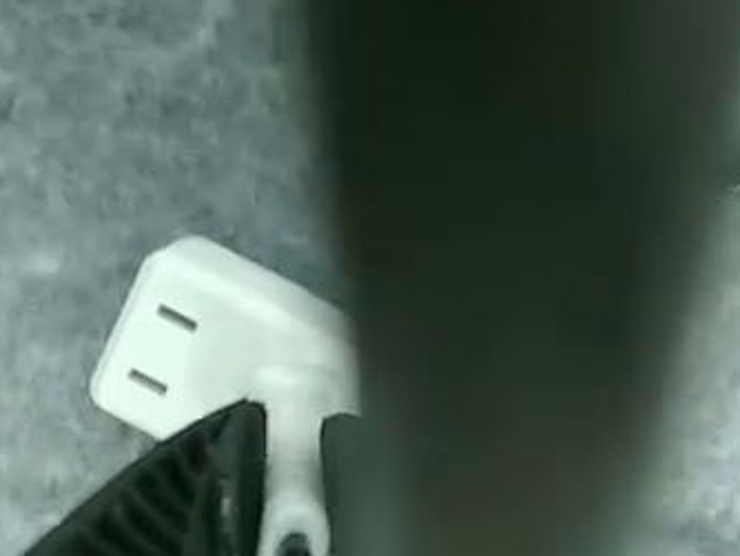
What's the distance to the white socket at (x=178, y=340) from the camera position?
~0.170 m
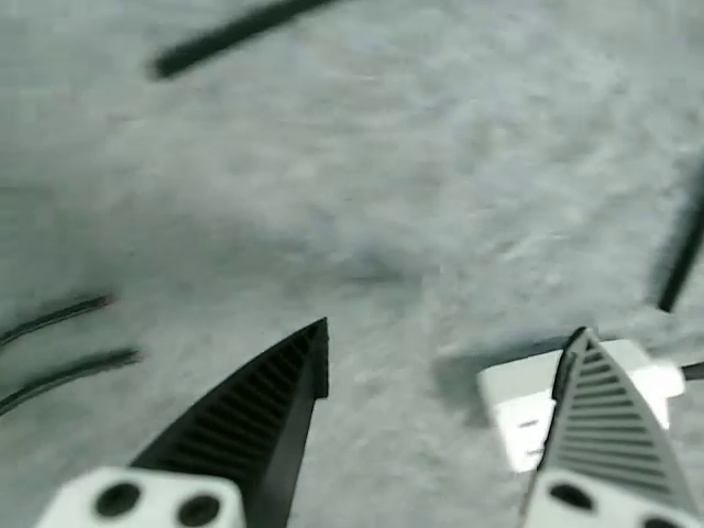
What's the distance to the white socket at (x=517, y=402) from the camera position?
~0.160 m
